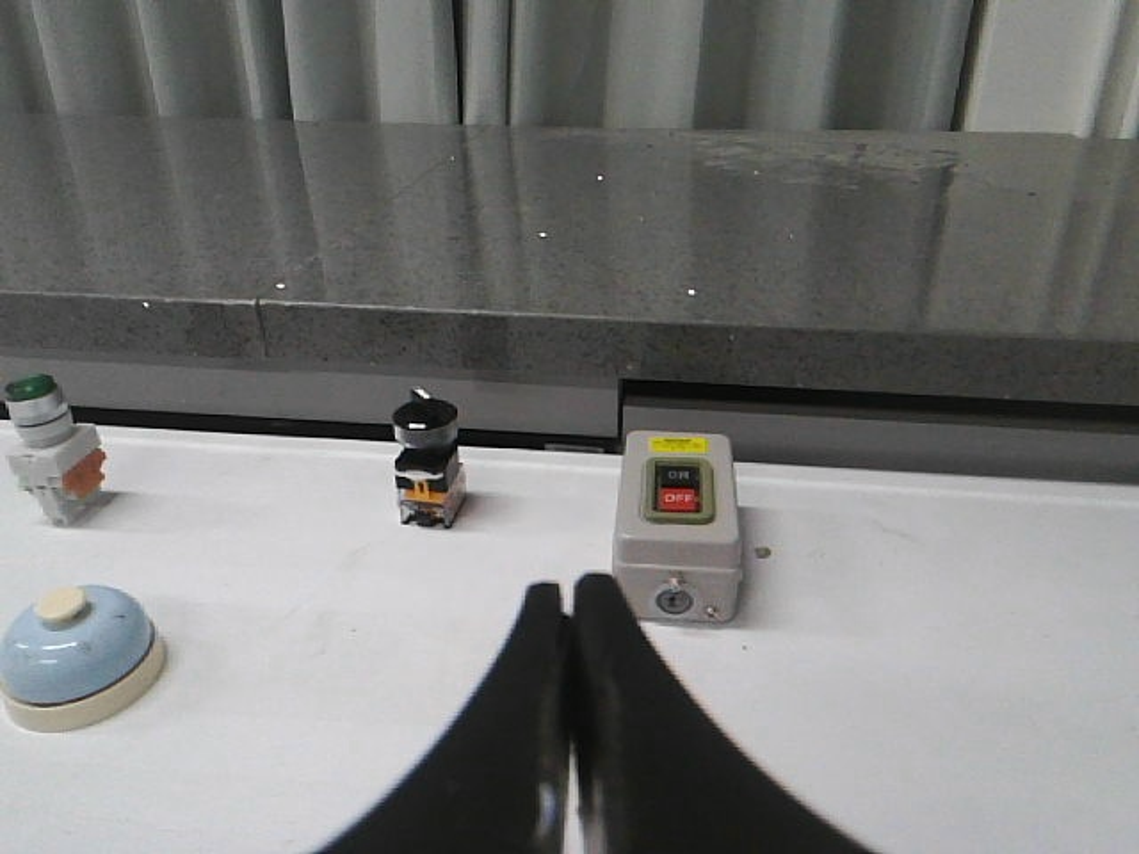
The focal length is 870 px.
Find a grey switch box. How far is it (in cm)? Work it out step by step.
Position in the image: (678, 550)
Opposite edges: (616, 526), (737, 526)
Size in the image = 737 - 616 = 121 px
Physical size ~ 5.6 cm
Distance = focal length * physical size / size in the image = 870 * 5.6 / 121 = 40.3 cm
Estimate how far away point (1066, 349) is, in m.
0.48
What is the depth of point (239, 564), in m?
0.46
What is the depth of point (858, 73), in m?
1.04
